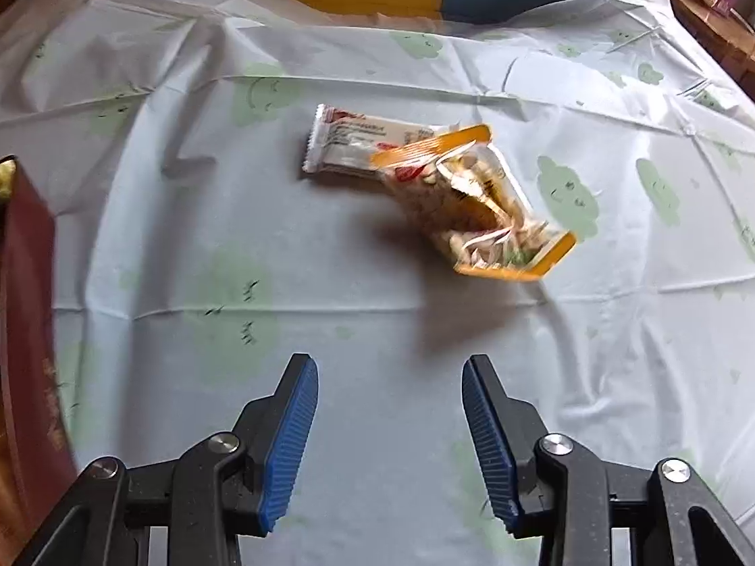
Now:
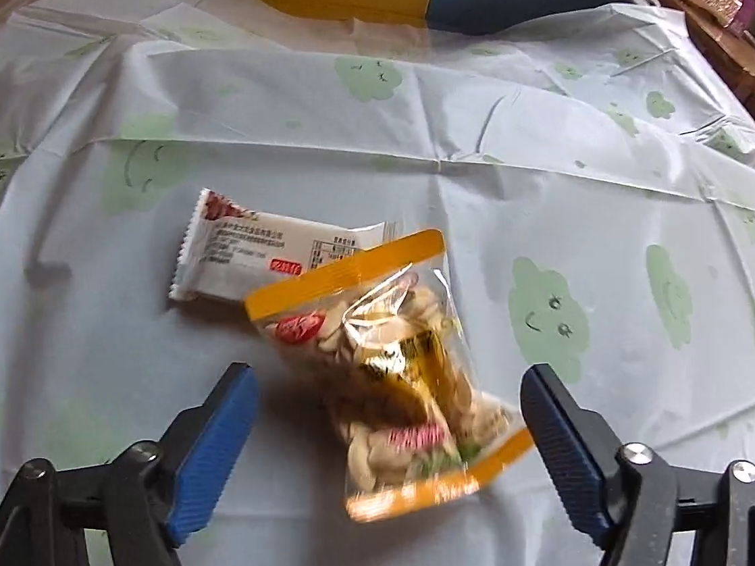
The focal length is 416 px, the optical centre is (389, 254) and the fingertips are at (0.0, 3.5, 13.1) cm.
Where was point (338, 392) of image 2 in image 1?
[434, 222]
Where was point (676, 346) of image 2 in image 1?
[668, 225]
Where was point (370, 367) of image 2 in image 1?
[458, 190]
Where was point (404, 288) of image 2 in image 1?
[471, 155]
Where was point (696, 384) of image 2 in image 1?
[689, 253]
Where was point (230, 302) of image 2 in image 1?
[351, 170]
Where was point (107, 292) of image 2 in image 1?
[248, 171]
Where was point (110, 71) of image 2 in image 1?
[212, 36]
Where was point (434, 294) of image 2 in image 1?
[490, 161]
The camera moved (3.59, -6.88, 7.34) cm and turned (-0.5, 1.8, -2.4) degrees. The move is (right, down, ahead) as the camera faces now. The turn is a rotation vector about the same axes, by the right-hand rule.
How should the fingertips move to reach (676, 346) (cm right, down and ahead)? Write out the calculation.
Match in image 1: (668, 225)
Lens distortion: too large to triangulate
Depth by eye ≈ 19.6 cm
Right of the camera ≈ 16.7 cm
Down from the camera ≈ 5.4 cm
Offset = (right, down, depth) − fingertips = (16.7, 5.4, 19.6) − (0.0, 3.5, 13.1) = (16.7, 1.9, 6.5) cm
Between the fingers? no
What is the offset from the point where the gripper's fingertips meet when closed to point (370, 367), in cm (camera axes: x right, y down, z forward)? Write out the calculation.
Match in image 1: (458, 190)
Lens distortion: small
With the camera's turn undone = (458, 190) rotated by (0.5, -1.8, 2.4) degrees = (447, 189)
Parallax in y = 189 − 367 = -178 px
Pixels from centre = 189 − 254 = -65 px
Depth = (focal length × move down − pixels from centre × move ahead) ÷ parallax = (416 × (-6.88) − (-65) × 7.34) ÷ (-178) = (-2862.08 − (-477.1)) ÷ (-178) = -2384.98 ÷ (-178) = 13.4 cm
Right of the camera = (x − centre x) × depth ÷ focal length = (370 − 389) × 13.4 ÷ 416 = -0.6 cm
Down from the camera = (y − centre y) × depth ÷ focal length = (367 − 254) × 13.4 ÷ 416 = 3.6 cm
Offset = (right, down, depth) − fingertips = (-0.6, 3.6, 13.4) − (0.0, 3.5, 13.1) = (-0.6, 0.1, 0.3) cm
Between the fingers? yes
